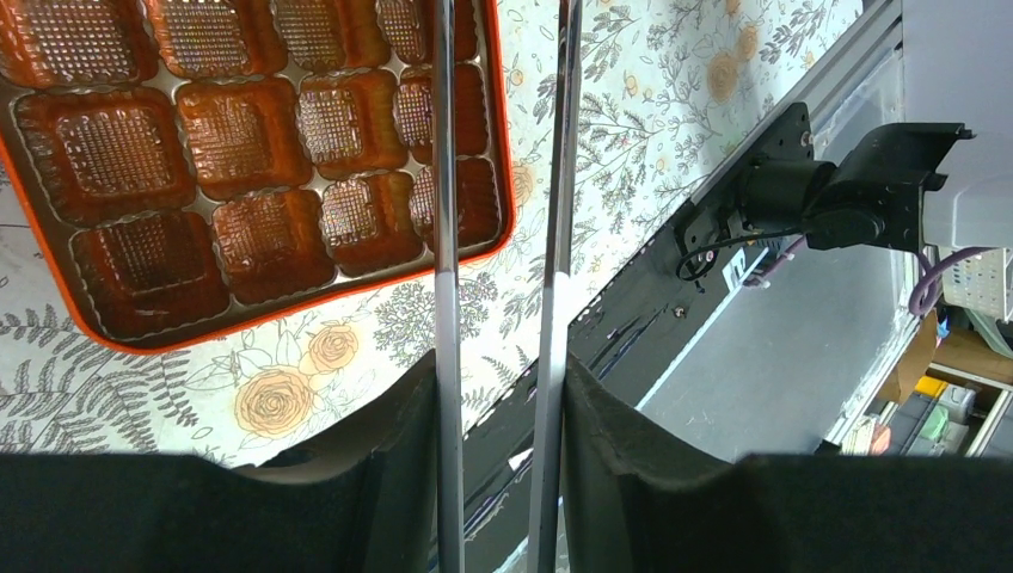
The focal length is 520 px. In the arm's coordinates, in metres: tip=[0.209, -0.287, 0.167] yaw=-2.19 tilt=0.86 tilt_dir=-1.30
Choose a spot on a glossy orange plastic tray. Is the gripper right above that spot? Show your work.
Glossy orange plastic tray: pixel (216, 122)
Spot straight below the gripper: (368, 289)
Offset right in the picture: about -0.050 m
Offset up in the picture: about 0.070 m
Picture right, in the arm's axes = (cos(yaw), sin(yaw)) = (cos(-2.19), sin(-2.19)) = (-0.580, -0.814)
Picture up, in the arm's axes = (-sin(yaw), cos(yaw)) = (0.814, -0.580)
Move = offset right * picture right + offset up * picture up = -0.050 * (-0.580, -0.814) + 0.070 * (0.814, -0.580) = (0.086, 0.000) m
New position = tip + move = (0.209, -0.287) + (0.086, 0.000) = (0.295, -0.287) m
Length of the move = sqrt(0.086^2 + 0.000^2) = 0.086 m
Lined up (within 0.02 m)? 0.086 >= 0.02, so no
